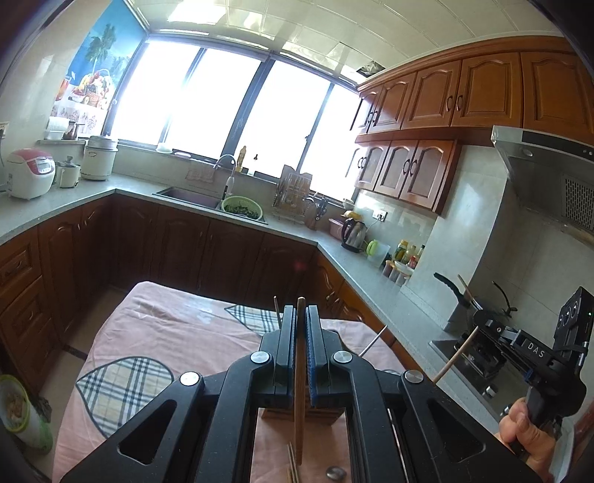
direct distance point (418, 126)–point (325, 285) (m) = 1.23
closer one (point (228, 173), point (325, 285)) = point (325, 285)
point (257, 152) distance to camera (m) = 2.15
point (418, 126) or point (245, 288) farther away = point (245, 288)
point (257, 225) depth (m) = 1.56
point (267, 265) distance to camera (m) = 1.68
estimated 3D distance, point (245, 288) to point (267, 265) (m) = 0.24
